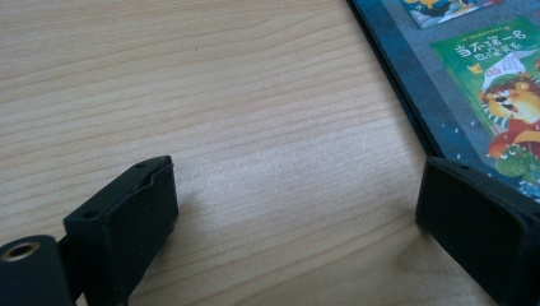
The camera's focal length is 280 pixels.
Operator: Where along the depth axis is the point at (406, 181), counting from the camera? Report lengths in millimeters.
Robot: About 104 millimeters from the camera.
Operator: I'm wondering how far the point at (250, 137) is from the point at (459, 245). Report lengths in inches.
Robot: I'd say 3.0 inches.
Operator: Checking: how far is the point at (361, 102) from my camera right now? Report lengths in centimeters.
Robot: About 12.1 centimeters from the camera.
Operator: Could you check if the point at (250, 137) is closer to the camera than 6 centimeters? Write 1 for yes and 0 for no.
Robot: 0
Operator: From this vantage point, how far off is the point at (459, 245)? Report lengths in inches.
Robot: It's about 2.8 inches away.
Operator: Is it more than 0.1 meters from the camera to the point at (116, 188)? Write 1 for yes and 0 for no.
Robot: 0
